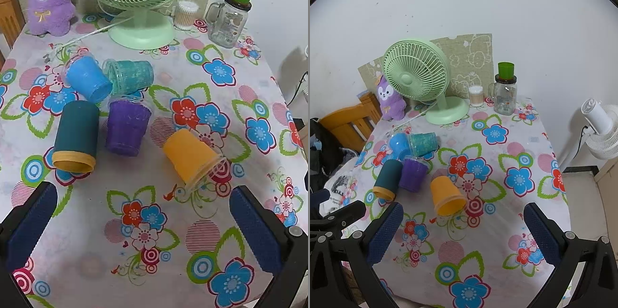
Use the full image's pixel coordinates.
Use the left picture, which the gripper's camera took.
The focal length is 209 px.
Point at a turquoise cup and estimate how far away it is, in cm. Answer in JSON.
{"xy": [130, 76], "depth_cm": 35.4}
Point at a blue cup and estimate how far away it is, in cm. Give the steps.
Location: (87, 79)
Edge pixels: (76, 91), (100, 68)
Size in pixels = √((100 - 76)² + (91 - 68)²) = 33 px
Actual size ≈ 6.0 cm
Distance from the camera = focal length · actual size / size in pixels = 209 · 6.0 / 33 = 38.0 cm
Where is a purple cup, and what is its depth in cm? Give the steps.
Location: (127, 127)
Edge pixels: (107, 123), (145, 132)
Size in pixels = √((145 - 107)² + (132 - 123)²) = 39 px
Actual size ≈ 6.0 cm
Distance from the camera = focal length · actual size / size in pixels = 209 · 6.0 / 39 = 32.2 cm
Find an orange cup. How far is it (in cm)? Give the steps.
Location: (189, 157)
Edge pixels: (174, 169), (204, 143)
Size in pixels = √((204 - 174)² + (169 - 143)²) = 40 px
Actual size ≈ 5.9 cm
Distance from the camera = focal length · actual size / size in pixels = 209 · 5.9 / 40 = 30.8 cm
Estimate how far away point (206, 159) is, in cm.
27.3
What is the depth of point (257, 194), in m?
0.319
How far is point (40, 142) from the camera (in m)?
0.340
